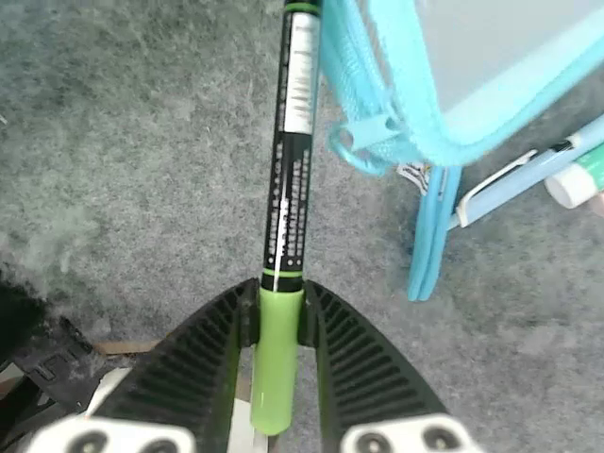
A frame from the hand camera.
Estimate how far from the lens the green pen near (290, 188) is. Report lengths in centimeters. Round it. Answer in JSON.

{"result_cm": 13}

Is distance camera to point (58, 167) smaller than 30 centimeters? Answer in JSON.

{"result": true}

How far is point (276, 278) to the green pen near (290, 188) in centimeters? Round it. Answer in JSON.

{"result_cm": 3}

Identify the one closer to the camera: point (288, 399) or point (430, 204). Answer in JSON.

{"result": "point (288, 399)"}

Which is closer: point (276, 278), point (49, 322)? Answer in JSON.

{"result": "point (276, 278)"}

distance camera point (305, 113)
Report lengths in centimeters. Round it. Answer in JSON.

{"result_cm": 12}

